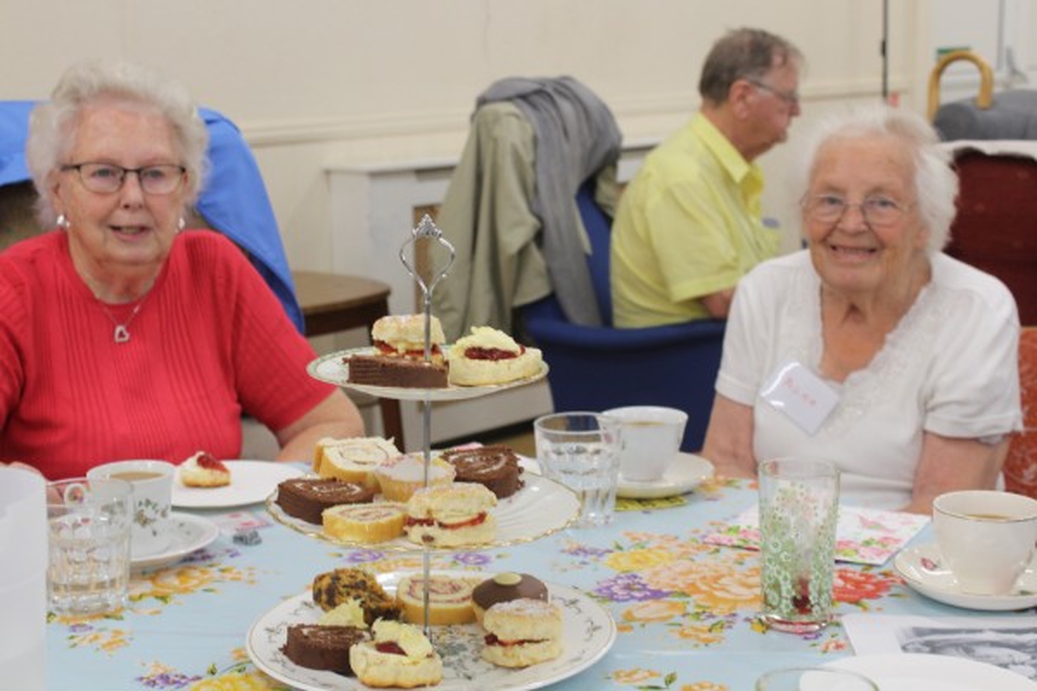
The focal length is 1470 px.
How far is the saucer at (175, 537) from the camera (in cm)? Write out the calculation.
Endpoints: (130, 556), (219, 527)
Physical span ≈ 11.0 cm
Apparent span = √((219 - 130)² + (556 - 527)²) = 94 px
Distance = focal length · physical span / apparent span = 1470 · 11.0 / 94 = 172.0 cm
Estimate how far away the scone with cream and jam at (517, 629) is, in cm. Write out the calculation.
Endpoints: (482, 627), (563, 627)
Physical span ≈ 7.5 cm
Apparent span = 563 - 482 = 81 px
Distance = focal length · physical span / apparent span = 1470 · 7.5 / 81 = 136.1 cm
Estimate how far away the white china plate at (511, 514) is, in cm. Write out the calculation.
Endpoints: (281, 524), (578, 499)
Physical span ≈ 28.9 cm
Apparent span = √((578 - 281)² + (524 - 499)²) = 298 px
Distance = focal length · physical span / apparent span = 1470 · 28.9 / 298 = 142.6 cm
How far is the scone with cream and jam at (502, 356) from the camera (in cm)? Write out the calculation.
Endpoints: (446, 359), (542, 353)
Physical span ≈ 9.2 cm
Apparent span = √((542 - 446)² + (359 - 353)²) = 96 px
Distance = focal length · physical span / apparent span = 1470 · 9.2 / 96 = 140.9 cm
